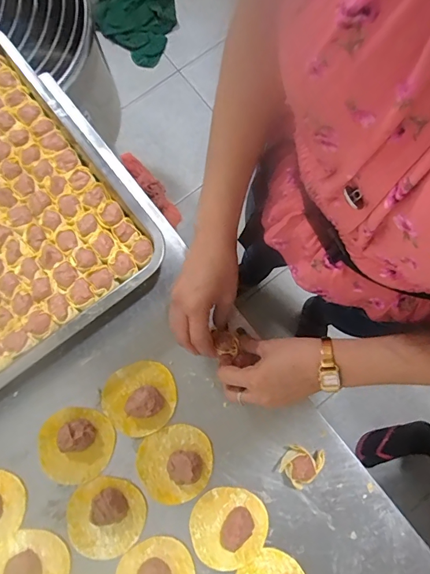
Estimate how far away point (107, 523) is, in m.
0.422
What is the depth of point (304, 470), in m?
0.419
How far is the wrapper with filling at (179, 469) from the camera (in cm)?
44.4
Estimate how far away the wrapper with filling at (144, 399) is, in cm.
45.8
